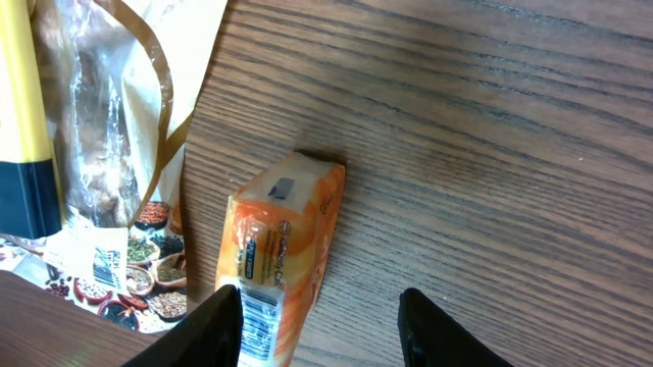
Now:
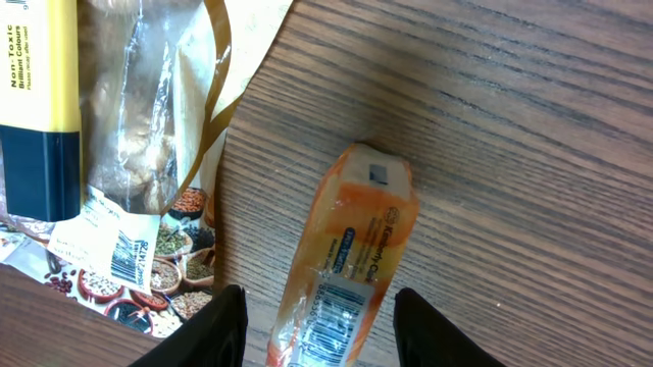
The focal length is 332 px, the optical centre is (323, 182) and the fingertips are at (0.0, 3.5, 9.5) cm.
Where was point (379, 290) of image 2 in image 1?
[289, 293]
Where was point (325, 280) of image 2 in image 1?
[243, 285]
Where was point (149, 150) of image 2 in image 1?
[110, 171]
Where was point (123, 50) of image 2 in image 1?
[70, 88]
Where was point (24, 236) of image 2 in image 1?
[25, 249]
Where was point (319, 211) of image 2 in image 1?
[228, 226]
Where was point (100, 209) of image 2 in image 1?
[79, 224]
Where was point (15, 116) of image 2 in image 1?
out of view
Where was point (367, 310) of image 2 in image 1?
[283, 310]
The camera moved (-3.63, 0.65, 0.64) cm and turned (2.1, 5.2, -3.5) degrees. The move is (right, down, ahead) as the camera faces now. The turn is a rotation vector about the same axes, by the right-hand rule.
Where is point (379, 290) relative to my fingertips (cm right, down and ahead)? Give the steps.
In image 1: (289, 293)
Lens distortion: small
With the camera's turn undone = (289, 293) rotated by (-2.1, -5.2, 3.5) degrees = (250, 305)
Disparity in x = 250 - 379 = -129 px
Pixels from centre = 250 - 323 = -73 px
Depth = (focal length * move right - pixels from centre * move ahead) / disparity = (332 * (-3.63) - (-73) * 0.64) / (-129) = (-1205.16 - (-46.72)) / (-129) = -1158.44 / (-129) = 9.0 cm
Right of the camera = (x - centre x) * depth / focal length = (379 - 323) * 9.0 / 332 = 1.5 cm
Down from the camera = (y - centre y) * depth / focal length = (290 - 182) * 9.0 / 332 = 2.9 cm
From the fingertips = (right, down, depth) - fingertips = (1.5, 2.9, 9.0) - (0.0, 3.5, 9.5) = (1.5, -0.6, -0.5) cm
Between the fingers? yes
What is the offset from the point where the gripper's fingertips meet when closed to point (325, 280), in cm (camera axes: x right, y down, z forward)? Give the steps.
In image 1: (243, 285)
Lens distortion: small
With the camera's turn undone = (243, 285) rotated by (-2.1, -5.2, 3.5) degrees = (202, 295)
Disparity in x = 202 - 325 = -123 px
Pixels from centre = 202 - 323 = -121 px
Depth = (focal length * move right - pixels from centre * move ahead) / disparity = (332 * (-3.63) - (-121) * 0.64) / (-123) = (-1205.16 - (-77.44)) / (-123) = -1127.72 / (-123) = 9.2 cm
Right of the camera = (x - centre x) * depth / focal length = (325 - 323) * 9.2 / 332 = 0.1 cm
Down from the camera = (y - centre y) * depth / focal length = (280 - 182) * 9.2 / 332 = 2.7 cm
From the fingertips = (right, down, depth) - fingertips = (0.1, 2.7, 9.2) - (0.0, 3.5, 9.5) = (0.1, -0.8, -0.3) cm
Between the fingers? yes
